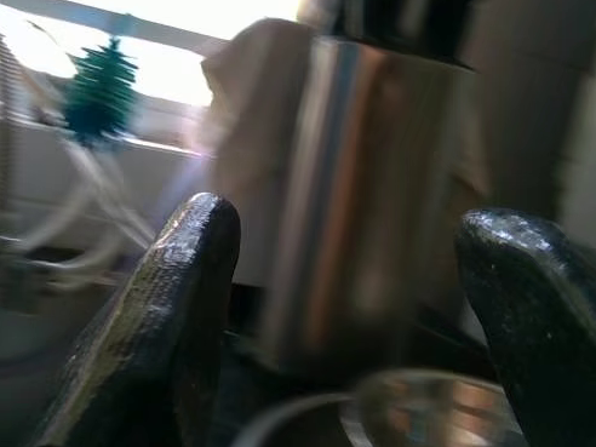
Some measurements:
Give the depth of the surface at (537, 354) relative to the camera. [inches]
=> 2.9
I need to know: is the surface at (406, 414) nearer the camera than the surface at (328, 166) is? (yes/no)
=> Yes.
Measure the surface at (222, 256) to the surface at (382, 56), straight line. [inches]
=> 11.2
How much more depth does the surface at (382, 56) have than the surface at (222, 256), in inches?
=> 9.8
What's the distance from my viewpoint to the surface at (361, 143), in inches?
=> 13.0
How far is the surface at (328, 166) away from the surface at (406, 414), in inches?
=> 6.4
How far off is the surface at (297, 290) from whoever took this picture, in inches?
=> 13.6
